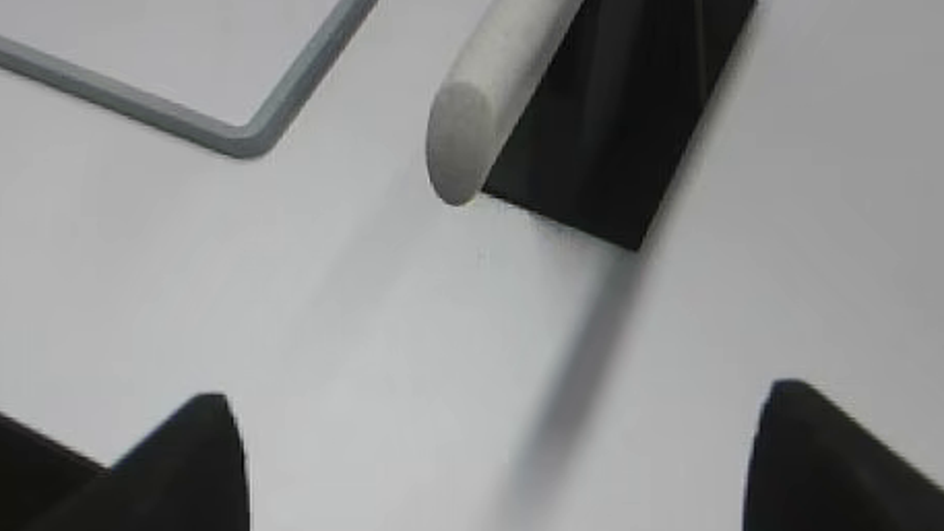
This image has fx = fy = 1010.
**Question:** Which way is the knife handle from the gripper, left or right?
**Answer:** right

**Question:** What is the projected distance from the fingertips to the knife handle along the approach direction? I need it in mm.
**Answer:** 170

